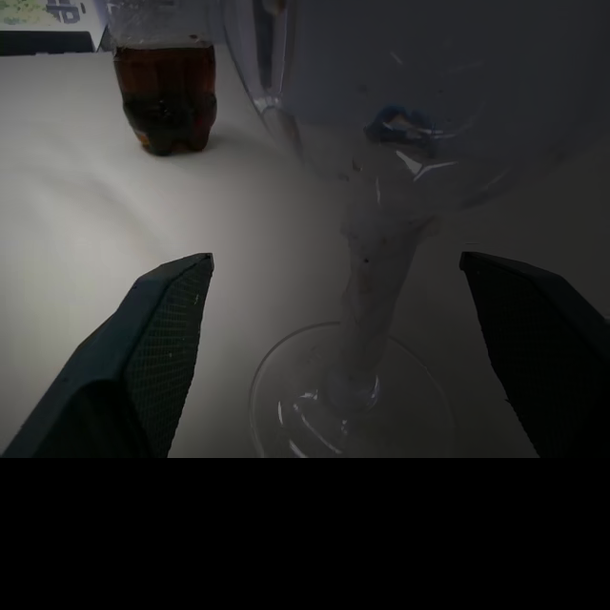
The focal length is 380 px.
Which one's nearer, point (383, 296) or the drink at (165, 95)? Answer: Point (383, 296) is closest.
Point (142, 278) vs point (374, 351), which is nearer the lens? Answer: It's point (142, 278).
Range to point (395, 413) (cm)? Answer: I'd estimate 12.1 centimetres.
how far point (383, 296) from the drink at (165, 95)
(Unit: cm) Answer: Straight line: 22.3 centimetres.
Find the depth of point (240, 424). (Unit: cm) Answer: It's 11.2 centimetres away.
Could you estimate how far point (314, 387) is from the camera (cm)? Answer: I'd estimate 12.7 centimetres.
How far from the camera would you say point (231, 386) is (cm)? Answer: About 12.1 centimetres.
